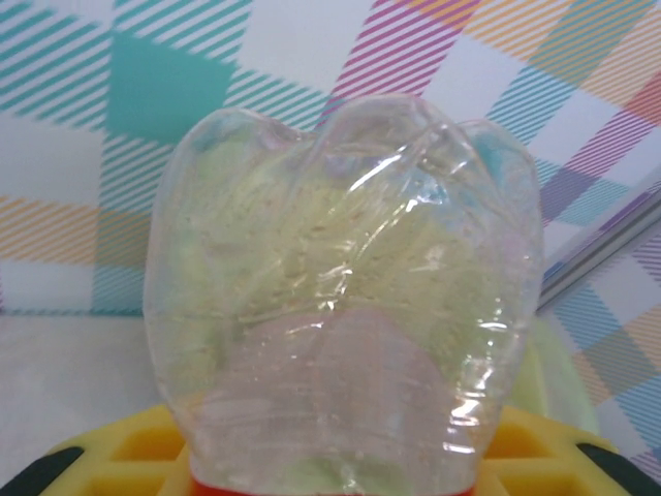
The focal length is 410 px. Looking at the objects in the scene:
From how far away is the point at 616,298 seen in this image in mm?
704

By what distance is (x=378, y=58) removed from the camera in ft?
1.138

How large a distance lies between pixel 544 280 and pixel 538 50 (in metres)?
0.521

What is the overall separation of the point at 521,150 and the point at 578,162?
11.5cm

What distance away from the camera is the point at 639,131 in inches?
20.26

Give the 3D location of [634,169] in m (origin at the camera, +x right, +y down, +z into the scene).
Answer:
(0.446, -0.114, 0.576)

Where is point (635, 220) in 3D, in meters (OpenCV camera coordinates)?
(0.513, -0.047, 0.662)

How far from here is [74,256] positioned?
42.9 centimetres

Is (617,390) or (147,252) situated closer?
(147,252)

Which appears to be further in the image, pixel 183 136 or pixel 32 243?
pixel 32 243

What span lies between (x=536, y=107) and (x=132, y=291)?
51.3cm

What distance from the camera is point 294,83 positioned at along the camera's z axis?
0.345m

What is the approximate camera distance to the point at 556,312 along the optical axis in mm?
793

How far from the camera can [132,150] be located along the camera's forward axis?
35.4 centimetres

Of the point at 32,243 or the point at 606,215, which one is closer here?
the point at 32,243

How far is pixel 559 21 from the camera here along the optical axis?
36.3 centimetres

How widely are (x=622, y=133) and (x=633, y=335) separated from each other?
14.42 inches

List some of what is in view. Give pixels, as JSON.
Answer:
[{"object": "clear bottle", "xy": [340, 288]}]
